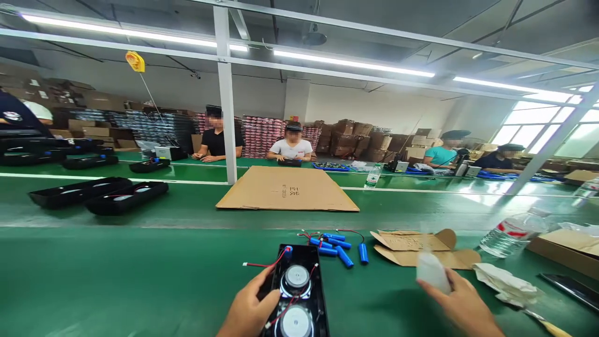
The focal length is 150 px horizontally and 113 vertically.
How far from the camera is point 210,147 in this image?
1678 millimetres

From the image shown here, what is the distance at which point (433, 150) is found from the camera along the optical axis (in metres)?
2.007

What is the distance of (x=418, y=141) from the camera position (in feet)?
20.469

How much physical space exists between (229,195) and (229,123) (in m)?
0.461

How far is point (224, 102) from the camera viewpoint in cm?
67.3

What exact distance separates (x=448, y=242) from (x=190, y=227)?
2.867 ft

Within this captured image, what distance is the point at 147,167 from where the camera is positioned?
1.050m

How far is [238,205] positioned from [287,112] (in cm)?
612.1

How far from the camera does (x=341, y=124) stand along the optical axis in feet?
17.265

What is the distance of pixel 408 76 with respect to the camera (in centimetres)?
95.6

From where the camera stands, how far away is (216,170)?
134.1cm

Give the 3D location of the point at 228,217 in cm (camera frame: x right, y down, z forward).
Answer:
(-27.2, 24.7, 56.2)

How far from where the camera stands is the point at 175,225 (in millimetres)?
506

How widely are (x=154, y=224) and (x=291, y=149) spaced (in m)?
1.237

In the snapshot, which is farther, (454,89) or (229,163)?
(454,89)

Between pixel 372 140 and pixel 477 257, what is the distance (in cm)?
587.4

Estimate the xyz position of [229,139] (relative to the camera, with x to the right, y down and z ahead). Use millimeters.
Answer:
(-354, -195, 742)

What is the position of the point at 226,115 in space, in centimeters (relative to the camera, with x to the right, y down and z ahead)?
(-34.3, -33.4, 69.7)

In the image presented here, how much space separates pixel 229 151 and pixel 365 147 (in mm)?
5487

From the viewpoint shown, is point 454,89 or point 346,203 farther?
point 454,89
